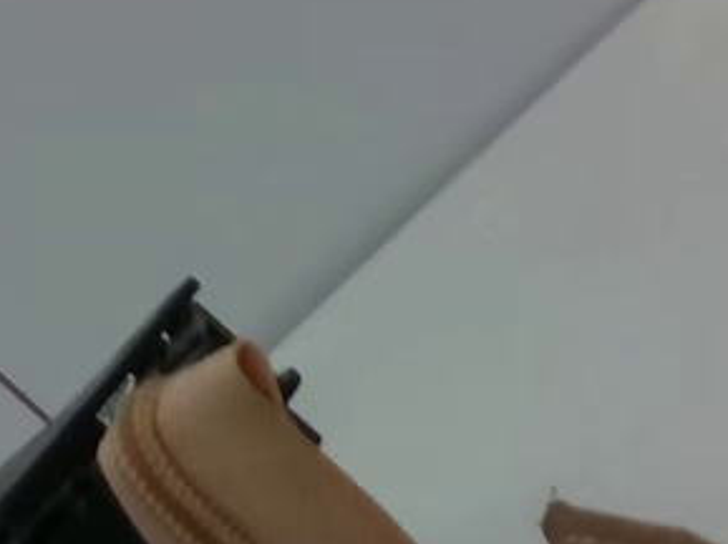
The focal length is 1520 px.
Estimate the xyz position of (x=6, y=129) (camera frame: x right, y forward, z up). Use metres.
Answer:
(-0.168, 0.712, 0.067)

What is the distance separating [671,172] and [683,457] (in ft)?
0.53

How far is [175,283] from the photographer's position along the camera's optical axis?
76.6cm

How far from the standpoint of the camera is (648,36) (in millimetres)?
756

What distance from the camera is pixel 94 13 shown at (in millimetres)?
711

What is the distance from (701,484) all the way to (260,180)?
1.028ft

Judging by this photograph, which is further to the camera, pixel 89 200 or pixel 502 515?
pixel 89 200

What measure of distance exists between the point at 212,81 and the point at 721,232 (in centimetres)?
25.8

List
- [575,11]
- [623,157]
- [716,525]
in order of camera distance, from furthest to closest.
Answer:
[575,11] > [623,157] > [716,525]

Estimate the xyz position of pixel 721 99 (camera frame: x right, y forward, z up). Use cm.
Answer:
(15.1, 67.8, 7.3)

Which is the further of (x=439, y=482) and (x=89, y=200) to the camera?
(x=89, y=200)

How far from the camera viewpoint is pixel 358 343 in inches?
28.36

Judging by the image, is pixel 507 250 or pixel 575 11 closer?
pixel 507 250

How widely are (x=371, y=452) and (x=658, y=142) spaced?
18.3cm

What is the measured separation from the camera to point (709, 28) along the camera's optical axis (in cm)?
72.4

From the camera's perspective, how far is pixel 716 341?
1.877 ft

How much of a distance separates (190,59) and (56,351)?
6.29 inches

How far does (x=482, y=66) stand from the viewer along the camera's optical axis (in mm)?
790

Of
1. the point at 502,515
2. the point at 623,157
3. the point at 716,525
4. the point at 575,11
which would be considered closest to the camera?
the point at 716,525

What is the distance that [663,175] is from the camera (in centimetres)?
66.4

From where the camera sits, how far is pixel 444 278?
0.72 m

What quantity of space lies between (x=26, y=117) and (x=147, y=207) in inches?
2.98

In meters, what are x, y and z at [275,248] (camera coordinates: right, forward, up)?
(-0.045, 0.781, 0.012)
